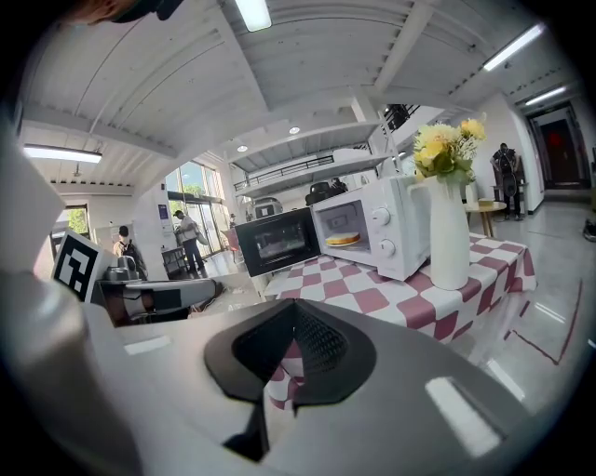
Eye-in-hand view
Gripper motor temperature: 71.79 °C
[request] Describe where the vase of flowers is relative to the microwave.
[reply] The vase of flowers is next to the microwave, on its right.
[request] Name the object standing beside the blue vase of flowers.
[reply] The vase is white, not blue; a microwave is beside it.
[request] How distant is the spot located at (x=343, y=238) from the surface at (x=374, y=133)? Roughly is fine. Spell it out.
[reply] Seven feet
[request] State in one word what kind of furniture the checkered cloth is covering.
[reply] Table
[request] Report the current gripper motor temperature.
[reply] 71.79 °C
